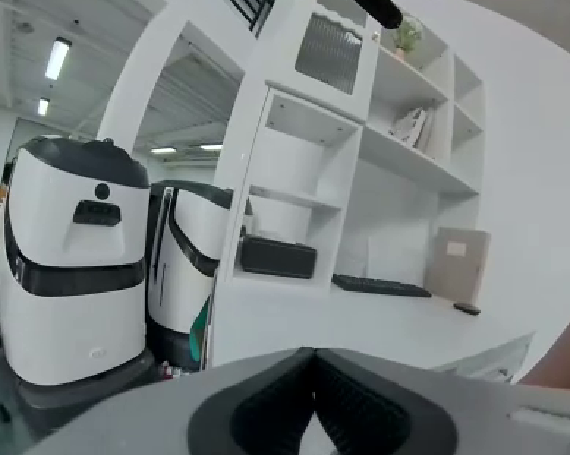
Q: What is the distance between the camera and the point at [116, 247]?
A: In this image, the depth of the point at [116, 247] is roughly 71.6 centimetres.
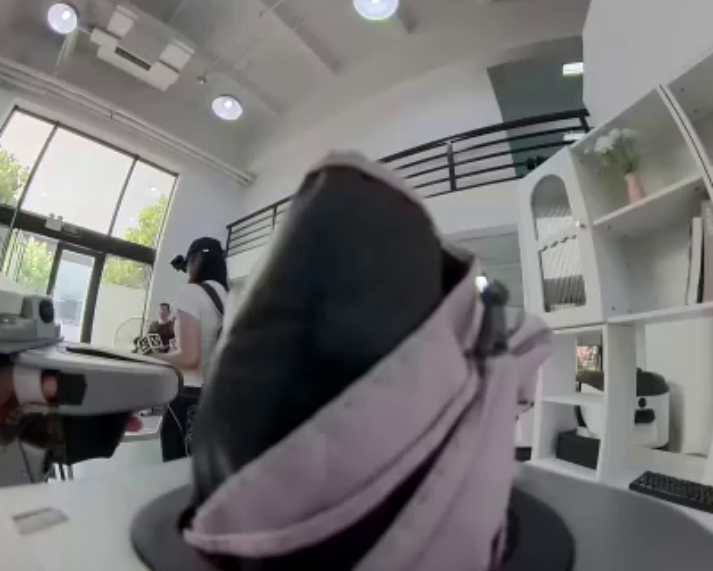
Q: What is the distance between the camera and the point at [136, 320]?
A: In this image, the depth of the point at [136, 320] is roughly 380.4 centimetres.
